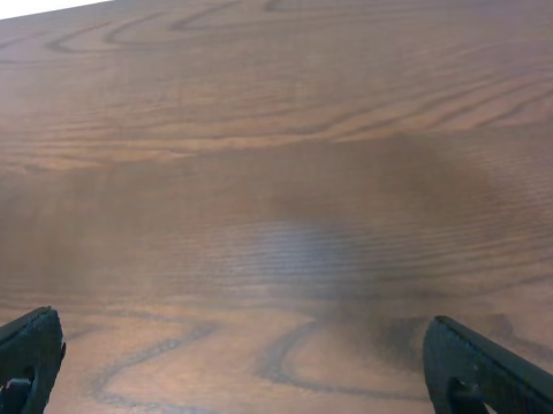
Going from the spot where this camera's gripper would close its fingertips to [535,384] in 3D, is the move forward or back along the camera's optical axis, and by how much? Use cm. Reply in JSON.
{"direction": "back", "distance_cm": 2.6}

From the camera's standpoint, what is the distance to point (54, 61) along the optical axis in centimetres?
50.3

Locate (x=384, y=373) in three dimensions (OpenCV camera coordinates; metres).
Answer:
(0.076, 0.118, 0.273)

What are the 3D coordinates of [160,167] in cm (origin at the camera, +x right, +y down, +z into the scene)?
(-12.3, -4.2, 38.6)

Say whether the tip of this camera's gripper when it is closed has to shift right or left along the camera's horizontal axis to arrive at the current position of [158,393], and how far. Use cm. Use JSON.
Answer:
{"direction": "left", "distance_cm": 8.0}

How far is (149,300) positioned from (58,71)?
14.82 inches

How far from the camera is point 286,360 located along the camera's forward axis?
281mm

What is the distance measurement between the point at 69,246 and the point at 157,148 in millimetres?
136

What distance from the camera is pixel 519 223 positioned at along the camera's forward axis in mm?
324

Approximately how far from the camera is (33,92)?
0.472 metres

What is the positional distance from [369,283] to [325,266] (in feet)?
0.120

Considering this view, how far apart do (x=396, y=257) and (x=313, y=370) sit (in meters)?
0.113

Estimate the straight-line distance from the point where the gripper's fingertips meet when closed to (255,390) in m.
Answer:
0.203

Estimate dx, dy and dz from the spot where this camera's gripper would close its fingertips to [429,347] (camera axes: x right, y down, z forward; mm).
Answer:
(47, 1, 2)

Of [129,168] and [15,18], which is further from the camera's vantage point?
[15,18]

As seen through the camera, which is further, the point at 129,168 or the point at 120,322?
the point at 129,168

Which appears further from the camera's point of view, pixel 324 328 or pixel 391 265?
pixel 391 265

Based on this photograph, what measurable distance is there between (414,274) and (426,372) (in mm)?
223

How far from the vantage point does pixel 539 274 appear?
0.988 ft

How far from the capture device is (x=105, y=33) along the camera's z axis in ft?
1.722

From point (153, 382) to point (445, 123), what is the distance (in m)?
0.354

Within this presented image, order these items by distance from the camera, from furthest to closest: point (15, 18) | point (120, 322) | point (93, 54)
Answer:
point (15, 18) → point (93, 54) → point (120, 322)

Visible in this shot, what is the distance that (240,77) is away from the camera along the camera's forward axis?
1.464 ft

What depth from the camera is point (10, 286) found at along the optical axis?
328 mm

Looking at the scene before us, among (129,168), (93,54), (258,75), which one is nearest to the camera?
(129,168)

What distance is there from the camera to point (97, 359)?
0.289 meters

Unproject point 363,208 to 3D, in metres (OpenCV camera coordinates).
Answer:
(0.076, 0.002, 0.342)
